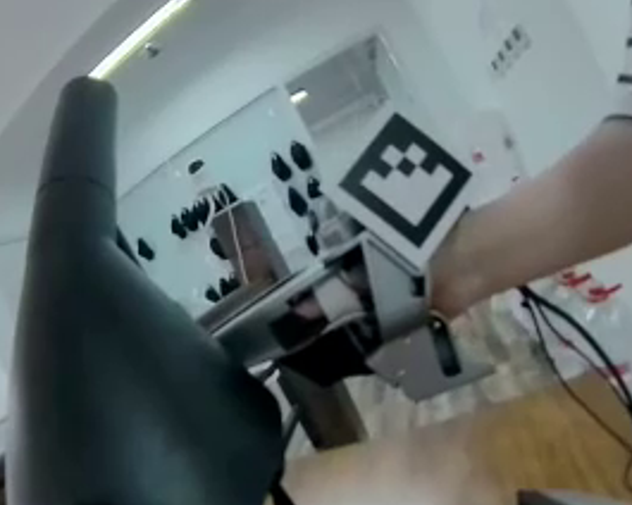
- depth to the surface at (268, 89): 322.7 centimeters.
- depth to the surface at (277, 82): 320.0 centimeters.
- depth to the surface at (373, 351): 21.0 centimeters.
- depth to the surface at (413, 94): 295.7 centimeters.
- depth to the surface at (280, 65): 317.0 centimeters.
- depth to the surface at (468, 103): 268.0 centimeters.
